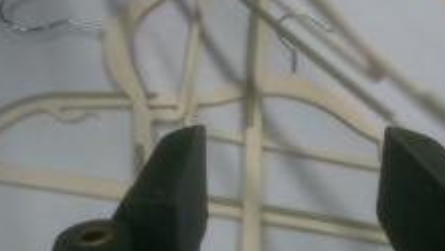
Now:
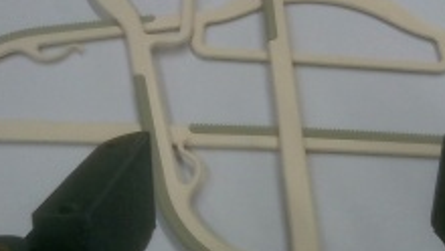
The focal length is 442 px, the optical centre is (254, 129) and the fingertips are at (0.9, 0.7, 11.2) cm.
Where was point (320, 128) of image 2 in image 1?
[275, 205]
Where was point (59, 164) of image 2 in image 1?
[68, 210]
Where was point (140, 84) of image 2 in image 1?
[139, 152]
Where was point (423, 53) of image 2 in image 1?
[368, 152]
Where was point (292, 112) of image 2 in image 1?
[256, 188]
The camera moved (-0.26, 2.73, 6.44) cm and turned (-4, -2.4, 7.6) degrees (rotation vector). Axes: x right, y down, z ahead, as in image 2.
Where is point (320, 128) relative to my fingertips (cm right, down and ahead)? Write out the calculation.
In image 1: (275, 205)
Lens distortion: small
Corrected for the turn = (275, 205) rotated by (4, 2.4, -7.6) degrees = (301, 169)
Disparity in y = 169 - 128 = 41 px
Pixels from centre = 169 - 129 = 40 px
Depth = (focal length · move down - pixels from centre · move ahead) / disparity = (442 · 2.73 - 40 · 6.44) / 41 = (1206.66 - 257.6) / 41 = 949.06 / 41 = 23.1 cm
Right of the camera = (x - centre x) · depth / focal length = (320 - 254) · 23.1 / 442 = 3.4 cm
Down from the camera = (y - centre y) · depth / focal length = (128 - 129) · 23.1 / 442 = -0.1 cm
Offset = (right, down, depth) - fingertips = (3.4, -0.1, 23.1) - (0.9, 0.7, 11.2) = (2.5, -0.8, 11.9) cm
If I closed now, would that point be between the fingertips? no
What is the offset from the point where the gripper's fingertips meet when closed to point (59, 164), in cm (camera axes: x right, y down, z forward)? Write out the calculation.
In image 1: (68, 210)
Lens distortion: small
Corrected for the turn = (68, 210) rotated by (4, 2.4, -7.6) degrees = (101, 199)
Disparity in x = 101 - 59 = 42 px
Pixels from centre = 101 - 254 = -153 px
Depth = (focal length · move right - pixels from centre · move ahead) / disparity = (442 · (-0.26) - (-153) · 6.44) / 42 = (-114.92 - (-985.32)) / 42 = 870.4 / 42 = 20.7 cm
Right of the camera = (x - centre x) · depth / focal length = (59 - 254) · 20.7 / 442 = -9.1 cm
Down from the camera = (y - centre y) · depth / focal length = (164 - 129) · 20.7 / 442 = 1.6 cm
Offset = (right, down, depth) - fingertips = (-9.1, 1.6, 20.7) - (0.9, 0.7, 11.2) = (-10.0, 0.9, 9.5) cm
If I closed now, would that point be between the fingertips? no
